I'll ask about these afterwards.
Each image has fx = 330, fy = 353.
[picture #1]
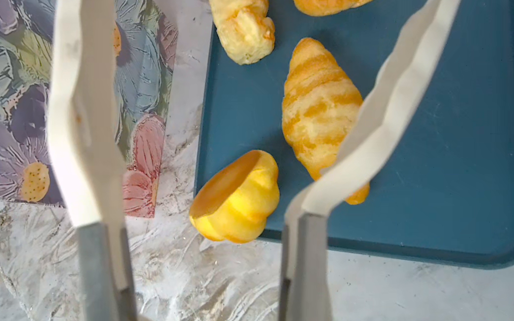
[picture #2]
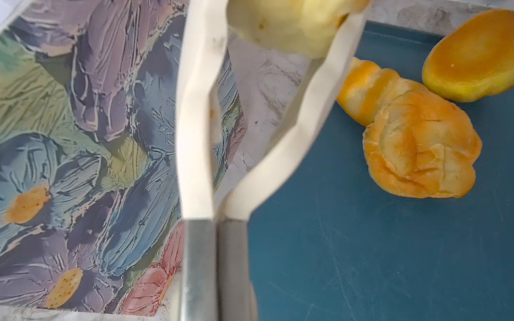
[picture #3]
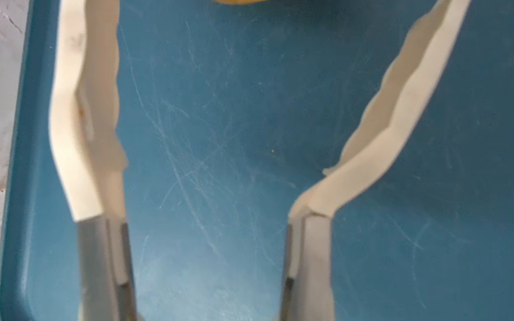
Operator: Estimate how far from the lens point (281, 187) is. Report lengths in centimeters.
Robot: 16.1 cm
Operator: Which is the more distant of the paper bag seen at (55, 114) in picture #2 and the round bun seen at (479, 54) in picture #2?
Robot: The round bun
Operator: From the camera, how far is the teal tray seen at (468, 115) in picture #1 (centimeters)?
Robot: 29.6 cm
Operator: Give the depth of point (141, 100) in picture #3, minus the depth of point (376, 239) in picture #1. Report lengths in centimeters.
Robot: -12.6 cm
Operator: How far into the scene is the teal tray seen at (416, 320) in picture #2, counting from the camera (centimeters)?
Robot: 29.5 cm
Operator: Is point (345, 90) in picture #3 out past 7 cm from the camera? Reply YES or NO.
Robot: YES
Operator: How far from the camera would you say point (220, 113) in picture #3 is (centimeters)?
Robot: 16.2 cm
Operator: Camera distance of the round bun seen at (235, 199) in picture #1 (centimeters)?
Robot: 25.8 cm
